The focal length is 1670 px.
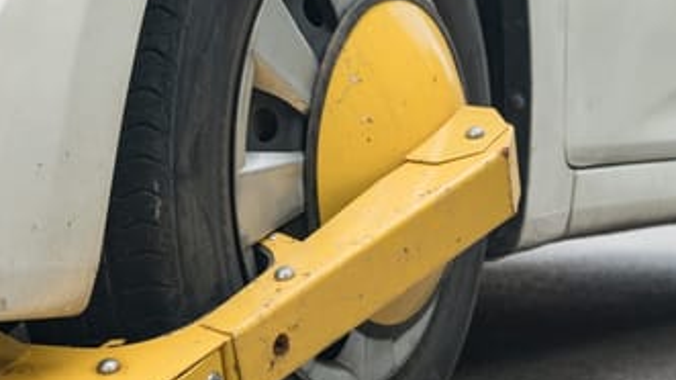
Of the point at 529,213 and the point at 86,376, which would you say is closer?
the point at 86,376

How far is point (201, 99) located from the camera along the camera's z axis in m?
1.61

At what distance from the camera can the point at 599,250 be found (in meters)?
5.39

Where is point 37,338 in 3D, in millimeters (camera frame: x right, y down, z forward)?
(-299, 148, 1649)

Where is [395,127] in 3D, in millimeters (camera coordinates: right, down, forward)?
(62, -68, 1839)

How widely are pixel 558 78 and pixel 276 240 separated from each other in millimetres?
645

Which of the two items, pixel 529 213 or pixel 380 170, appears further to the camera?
pixel 529 213

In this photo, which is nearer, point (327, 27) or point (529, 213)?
point (327, 27)

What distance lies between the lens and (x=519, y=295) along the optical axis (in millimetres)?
3979

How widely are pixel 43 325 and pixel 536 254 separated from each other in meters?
3.51

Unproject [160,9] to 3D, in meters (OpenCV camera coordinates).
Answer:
(-0.17, -0.17, 1.59)

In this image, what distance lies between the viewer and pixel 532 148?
2.20m

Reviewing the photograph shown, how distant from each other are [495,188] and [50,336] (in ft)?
1.70

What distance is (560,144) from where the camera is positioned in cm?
224

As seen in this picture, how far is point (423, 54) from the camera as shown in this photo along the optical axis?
1.89m

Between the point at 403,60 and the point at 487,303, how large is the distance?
1981 millimetres

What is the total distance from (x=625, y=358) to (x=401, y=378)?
3.57 feet

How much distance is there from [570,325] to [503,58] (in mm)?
1293

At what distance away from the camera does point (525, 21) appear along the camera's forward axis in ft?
7.15

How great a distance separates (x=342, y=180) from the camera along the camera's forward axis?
179cm

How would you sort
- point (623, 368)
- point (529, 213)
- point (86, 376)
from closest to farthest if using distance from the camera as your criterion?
point (86, 376) < point (529, 213) < point (623, 368)

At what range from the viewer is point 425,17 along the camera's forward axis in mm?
1919

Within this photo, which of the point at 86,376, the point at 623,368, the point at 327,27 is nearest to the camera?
the point at 86,376
